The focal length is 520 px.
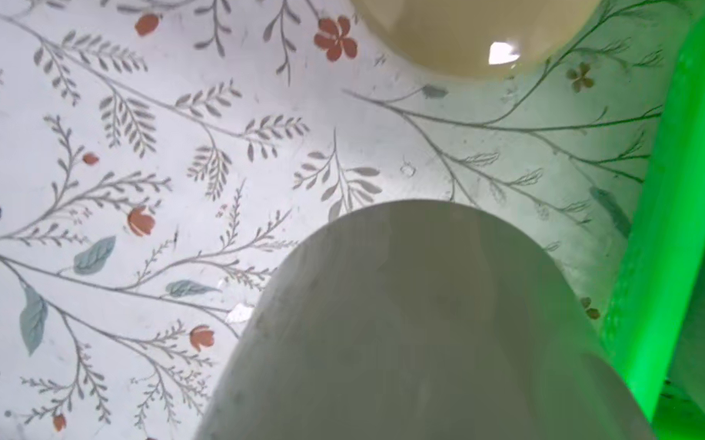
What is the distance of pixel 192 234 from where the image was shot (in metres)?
0.252

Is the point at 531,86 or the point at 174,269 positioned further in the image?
the point at 174,269

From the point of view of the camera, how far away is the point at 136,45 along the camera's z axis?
24.2 centimetres

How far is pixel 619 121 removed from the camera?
0.706 feet

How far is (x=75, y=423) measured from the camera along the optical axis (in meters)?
0.275

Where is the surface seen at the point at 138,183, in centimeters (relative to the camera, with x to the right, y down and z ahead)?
(-9.3, -1.6, 25.2)

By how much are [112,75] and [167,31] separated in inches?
1.19

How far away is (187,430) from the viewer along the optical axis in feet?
0.881

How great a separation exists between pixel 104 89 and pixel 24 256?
82 millimetres

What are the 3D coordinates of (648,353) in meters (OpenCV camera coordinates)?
(0.084, 0.036, 0.136)

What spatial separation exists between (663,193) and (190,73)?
0.197 metres

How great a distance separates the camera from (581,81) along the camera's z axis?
21.5 centimetres

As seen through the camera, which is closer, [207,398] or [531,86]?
[531,86]

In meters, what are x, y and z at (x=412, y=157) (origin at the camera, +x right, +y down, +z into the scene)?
(0.028, -0.027, 0.233)

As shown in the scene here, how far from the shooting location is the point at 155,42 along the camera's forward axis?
24.0cm

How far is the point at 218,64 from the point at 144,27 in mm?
34

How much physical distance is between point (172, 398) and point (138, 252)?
2.69 inches

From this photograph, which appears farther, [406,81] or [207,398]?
[207,398]

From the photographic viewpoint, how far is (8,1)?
0.246m

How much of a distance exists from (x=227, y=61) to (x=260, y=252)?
3.18 inches

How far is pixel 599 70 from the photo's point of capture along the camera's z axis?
213 mm
